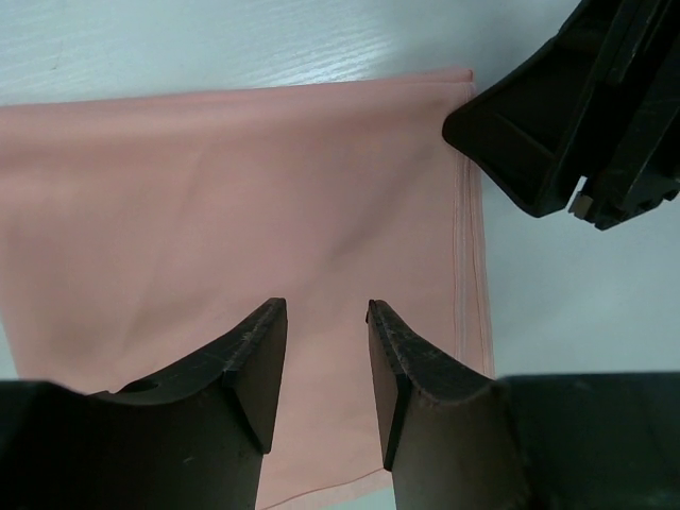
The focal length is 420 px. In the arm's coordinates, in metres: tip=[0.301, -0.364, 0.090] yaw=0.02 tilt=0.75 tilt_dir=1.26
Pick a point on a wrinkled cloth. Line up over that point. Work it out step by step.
Wrinkled cloth: at (156, 215)
Going straight down, the gripper lands at: (290, 265)
Error right in the picture: about -0.063 m
Error up in the picture: about 0.029 m
Picture right, in the arm's axes = (cos(yaw), sin(yaw)) = (cos(0.02), sin(0.02)) = (1.000, 0.020)
Picture up, in the arm's axes = (-sin(yaw), cos(yaw)) = (-0.020, 1.000)
Move = error right * picture right + error up * picture up = -0.063 * (1.000, 0.020) + 0.029 * (-0.020, 1.000) = (-0.064, 0.028) m
Target = tip + move = (0.301, -0.364) + (-0.064, 0.028) = (0.237, -0.336) m
Distance to move = sqrt((-0.064)^2 + 0.028^2) = 0.070 m
Lined up before the move (within 0.02 m)? 0.070 >= 0.02, so no
